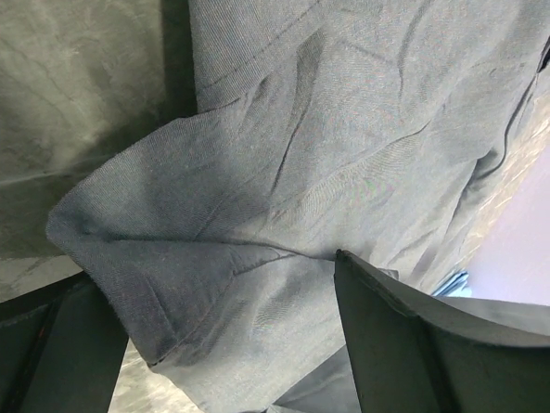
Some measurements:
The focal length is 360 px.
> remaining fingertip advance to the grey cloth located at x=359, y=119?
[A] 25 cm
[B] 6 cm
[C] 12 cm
[B] 6 cm
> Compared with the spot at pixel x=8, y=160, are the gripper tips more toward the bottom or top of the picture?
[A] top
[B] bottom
[B] bottom
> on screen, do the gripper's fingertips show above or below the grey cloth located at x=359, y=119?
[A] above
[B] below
[B] below
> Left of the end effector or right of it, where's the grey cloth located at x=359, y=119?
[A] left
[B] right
[B] right
